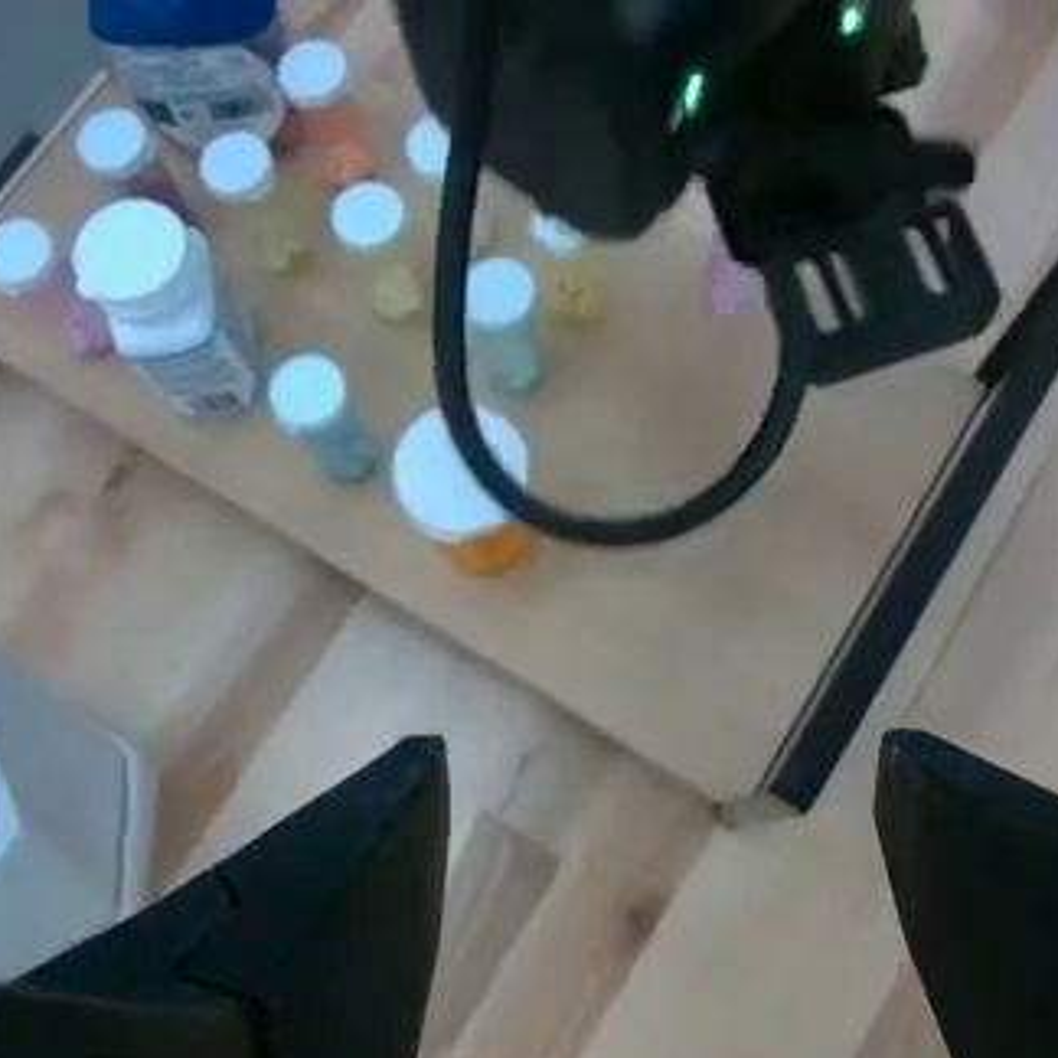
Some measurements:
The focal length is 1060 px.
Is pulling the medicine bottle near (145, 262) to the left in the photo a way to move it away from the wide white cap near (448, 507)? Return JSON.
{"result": "yes"}

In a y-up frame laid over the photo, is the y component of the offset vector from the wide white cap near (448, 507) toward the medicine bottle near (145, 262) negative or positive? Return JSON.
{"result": "positive"}

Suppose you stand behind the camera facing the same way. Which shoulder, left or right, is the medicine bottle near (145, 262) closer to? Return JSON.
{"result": "left"}

